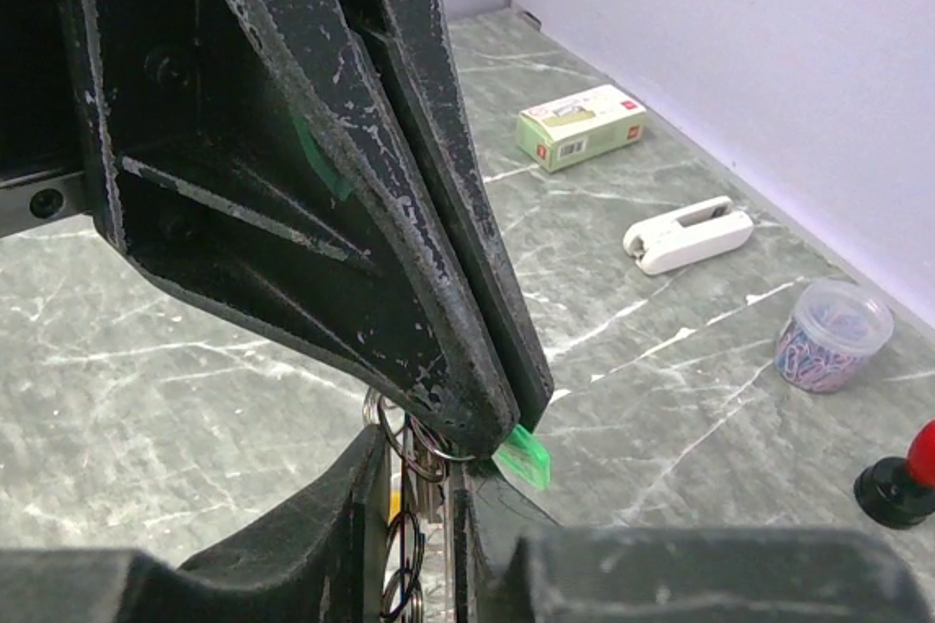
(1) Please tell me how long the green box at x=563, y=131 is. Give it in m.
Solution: 0.119 meters
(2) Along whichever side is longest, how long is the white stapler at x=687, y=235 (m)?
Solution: 0.101 meters
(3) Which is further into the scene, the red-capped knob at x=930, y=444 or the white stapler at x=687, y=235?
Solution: The white stapler
